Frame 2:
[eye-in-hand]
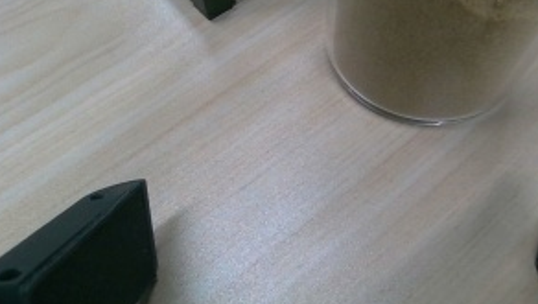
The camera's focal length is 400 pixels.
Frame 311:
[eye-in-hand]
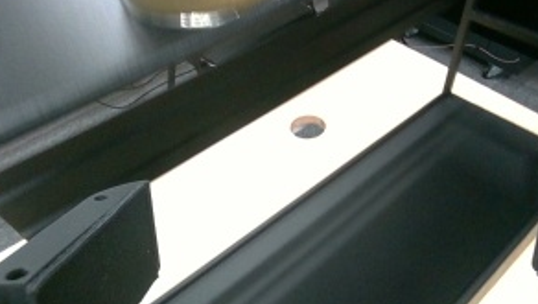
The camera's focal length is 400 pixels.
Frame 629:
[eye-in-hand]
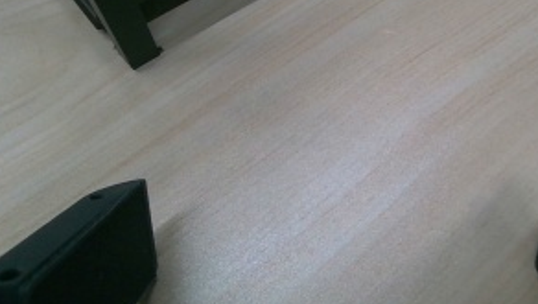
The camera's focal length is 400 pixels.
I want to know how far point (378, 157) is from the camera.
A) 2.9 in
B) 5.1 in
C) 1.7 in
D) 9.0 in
B
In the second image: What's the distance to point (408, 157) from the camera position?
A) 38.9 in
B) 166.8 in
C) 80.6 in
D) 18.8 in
D
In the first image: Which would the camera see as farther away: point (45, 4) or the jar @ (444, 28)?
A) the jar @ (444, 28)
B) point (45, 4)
B
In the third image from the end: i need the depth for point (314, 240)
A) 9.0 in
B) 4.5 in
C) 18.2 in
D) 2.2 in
B
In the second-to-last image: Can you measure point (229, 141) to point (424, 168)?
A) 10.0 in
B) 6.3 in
A
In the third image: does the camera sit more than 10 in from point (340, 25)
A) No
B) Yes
A
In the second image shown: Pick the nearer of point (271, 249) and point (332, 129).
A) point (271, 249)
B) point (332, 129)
A
